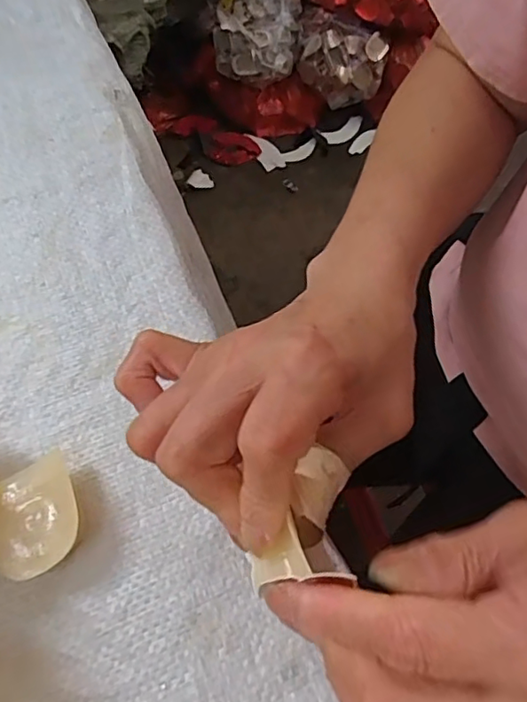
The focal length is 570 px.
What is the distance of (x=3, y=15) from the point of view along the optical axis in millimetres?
395

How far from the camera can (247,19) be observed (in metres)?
1.078

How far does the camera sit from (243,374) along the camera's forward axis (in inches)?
7.70

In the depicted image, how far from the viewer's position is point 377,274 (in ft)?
0.755

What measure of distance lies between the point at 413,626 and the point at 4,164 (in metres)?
0.336

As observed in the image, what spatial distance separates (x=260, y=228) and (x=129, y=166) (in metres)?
0.846

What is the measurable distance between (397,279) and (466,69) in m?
0.142

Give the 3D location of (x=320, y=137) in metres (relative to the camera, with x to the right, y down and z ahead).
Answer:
(0.131, -0.490, 1.250)

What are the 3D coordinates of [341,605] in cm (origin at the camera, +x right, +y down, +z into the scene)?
(2.2, 6.9, 16.5)

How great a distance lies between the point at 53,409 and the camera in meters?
0.297

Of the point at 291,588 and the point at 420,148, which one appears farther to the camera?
the point at 420,148

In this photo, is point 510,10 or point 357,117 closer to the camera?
point 510,10

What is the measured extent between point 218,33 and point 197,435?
43.67 inches

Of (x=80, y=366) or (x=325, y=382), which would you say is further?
(x=80, y=366)

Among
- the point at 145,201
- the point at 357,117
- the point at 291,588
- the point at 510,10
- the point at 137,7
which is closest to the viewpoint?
the point at 291,588

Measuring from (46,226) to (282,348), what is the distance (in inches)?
8.30

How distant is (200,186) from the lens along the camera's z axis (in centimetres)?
119.9

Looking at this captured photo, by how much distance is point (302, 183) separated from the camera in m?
1.212

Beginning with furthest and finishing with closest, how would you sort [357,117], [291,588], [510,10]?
[357,117]
[510,10]
[291,588]

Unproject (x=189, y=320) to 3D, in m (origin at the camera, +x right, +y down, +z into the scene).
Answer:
(-0.039, -0.018, 0.309)

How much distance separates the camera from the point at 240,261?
1.146m

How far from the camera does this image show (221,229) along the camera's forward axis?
1.169 m

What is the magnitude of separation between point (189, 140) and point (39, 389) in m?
1.069
